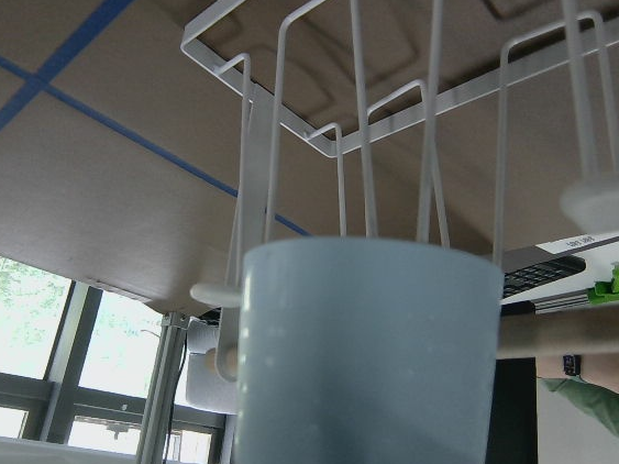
the depth at the spot at 611,6? Use millimetres. A rough figure will do. Just the number. 244
Estimate the camera's range to the spot at 387,40. Use millimetres. A rough figure will do. Just the number. 276
Report the depth value at the spot at 460,54. Use millimetres. A rough figure will do. Just the number. 280
How much distance lies between the spot at 460,54 and the spot at 58,362, point to point? Use millimetres. A rough figure will do. Just the number. 2110
How much distance separates the camera from the spot at 393,112? Use millimetres. A rough figure will do. Just the number. 330
